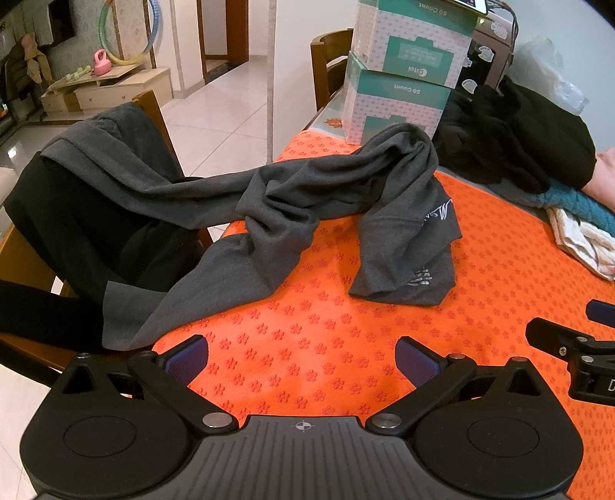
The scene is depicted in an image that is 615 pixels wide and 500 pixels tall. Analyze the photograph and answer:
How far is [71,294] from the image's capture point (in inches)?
10.99

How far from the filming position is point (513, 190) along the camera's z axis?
43.1 centimetres

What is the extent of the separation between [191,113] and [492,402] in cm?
266.8

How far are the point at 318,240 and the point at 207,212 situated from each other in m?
0.153

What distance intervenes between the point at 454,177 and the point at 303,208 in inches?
12.78

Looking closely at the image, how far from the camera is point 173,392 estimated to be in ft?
0.224

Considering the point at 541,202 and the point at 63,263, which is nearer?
the point at 63,263

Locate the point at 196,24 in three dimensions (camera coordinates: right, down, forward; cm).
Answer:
(-120.4, -265.3, 227.0)

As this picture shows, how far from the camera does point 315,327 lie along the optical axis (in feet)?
0.943

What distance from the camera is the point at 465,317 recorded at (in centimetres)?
30.5

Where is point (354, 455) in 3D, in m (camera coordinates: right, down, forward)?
(0.010, 0.040, 0.048)

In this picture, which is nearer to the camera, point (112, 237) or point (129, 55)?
point (112, 237)

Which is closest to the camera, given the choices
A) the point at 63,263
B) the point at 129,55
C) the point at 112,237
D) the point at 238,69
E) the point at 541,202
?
the point at 63,263

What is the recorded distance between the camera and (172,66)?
230.0 centimetres

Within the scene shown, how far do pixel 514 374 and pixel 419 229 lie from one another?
0.237 metres

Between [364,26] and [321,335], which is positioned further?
[364,26]

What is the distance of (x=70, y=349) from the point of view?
0.826 ft

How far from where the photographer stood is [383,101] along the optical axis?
16.08 inches

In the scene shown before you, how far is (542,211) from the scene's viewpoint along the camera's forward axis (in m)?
0.449

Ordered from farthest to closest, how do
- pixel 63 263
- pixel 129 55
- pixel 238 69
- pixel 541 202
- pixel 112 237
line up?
pixel 238 69, pixel 129 55, pixel 541 202, pixel 112 237, pixel 63 263

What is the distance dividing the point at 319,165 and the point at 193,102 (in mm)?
2651

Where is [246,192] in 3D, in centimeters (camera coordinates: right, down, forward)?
(-6.7, -7.9, 33.0)

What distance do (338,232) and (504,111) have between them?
14.65 inches
